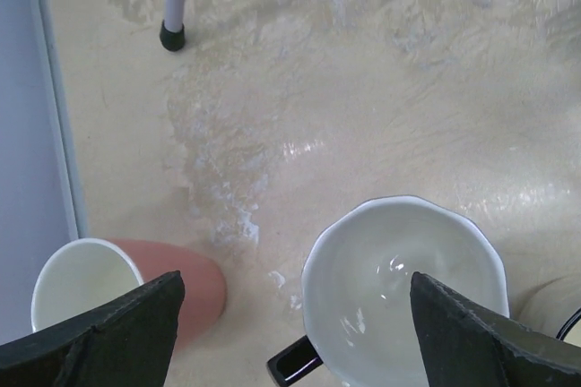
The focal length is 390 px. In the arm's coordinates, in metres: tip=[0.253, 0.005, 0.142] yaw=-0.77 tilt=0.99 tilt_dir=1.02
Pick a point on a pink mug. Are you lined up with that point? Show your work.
Pink mug: pixel (96, 269)
Where the gripper would land, going straight down: (311, 279)
Gap right in the picture: about -0.152 m
Gap up in the picture: about 0.002 m
Picture right, in the arm's axes = (cos(yaw), sin(yaw)) = (cos(-0.77), sin(-0.77)) = (0.718, -0.696)
Picture up, in the arm's axes = (-sin(yaw), cos(yaw)) = (0.696, 0.718)
Move = gap right * picture right + gap up * picture up = -0.152 * (0.718, -0.696) + 0.002 * (0.696, 0.718) = (-0.108, 0.107) m
New position = tip + move = (0.253, 0.005) + (-0.108, 0.107) = (0.145, 0.112) m
Length of the move = sqrt((-0.108)^2 + 0.107^2) = 0.152 m
Lined up (within 0.02 m)? 0.152 >= 0.02, so no
